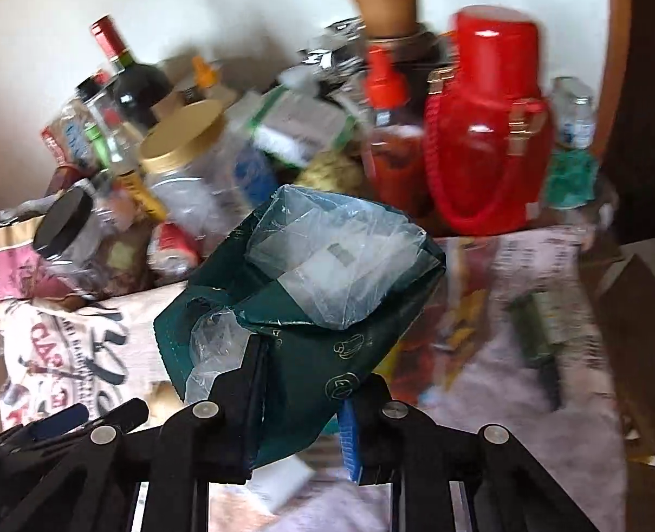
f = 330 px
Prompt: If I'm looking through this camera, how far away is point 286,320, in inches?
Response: 4.0 inches

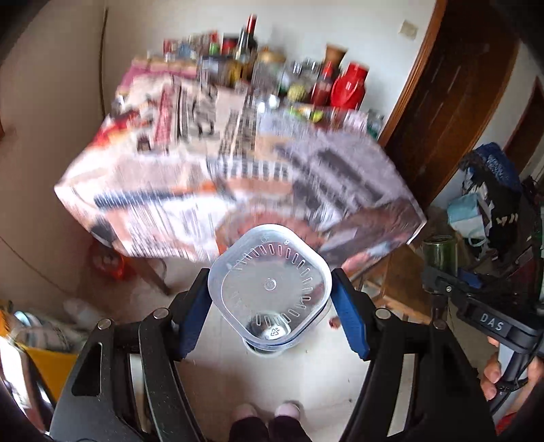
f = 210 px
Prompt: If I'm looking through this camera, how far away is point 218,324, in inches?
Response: 32.0 inches

